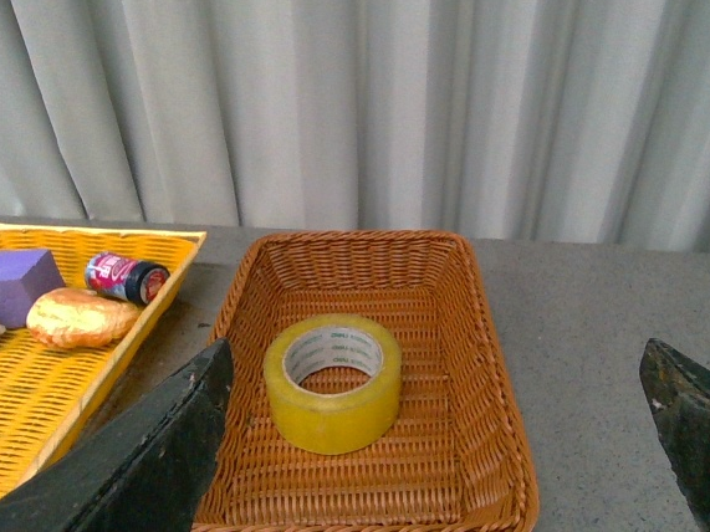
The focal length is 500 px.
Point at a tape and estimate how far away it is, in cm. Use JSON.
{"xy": [337, 423], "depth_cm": 35.9}
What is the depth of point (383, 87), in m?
0.624
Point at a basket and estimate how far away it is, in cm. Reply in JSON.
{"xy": [450, 466], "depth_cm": 37.6}
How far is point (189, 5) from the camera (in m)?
0.562
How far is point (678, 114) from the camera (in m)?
0.631
